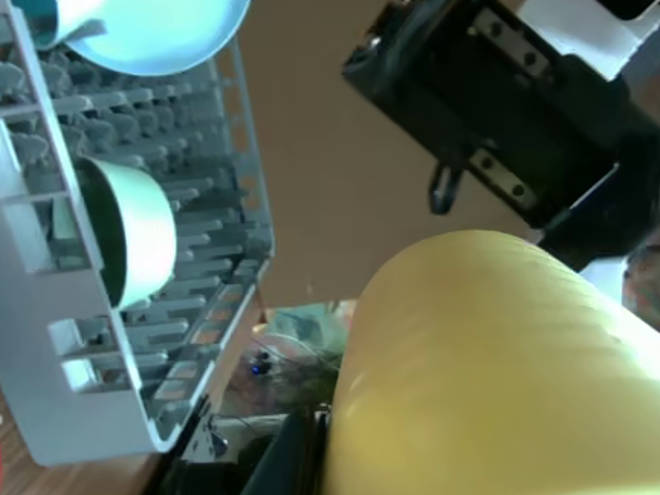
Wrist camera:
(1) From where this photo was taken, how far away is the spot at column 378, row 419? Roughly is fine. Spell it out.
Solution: sixty-five millimetres
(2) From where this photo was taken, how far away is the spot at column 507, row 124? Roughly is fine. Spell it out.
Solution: two hundred twenty-three millimetres
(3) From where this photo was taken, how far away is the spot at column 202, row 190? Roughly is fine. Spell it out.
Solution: seven hundred twenty-two millimetres
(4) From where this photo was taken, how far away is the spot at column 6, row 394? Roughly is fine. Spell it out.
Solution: three hundred fifty-three millimetres
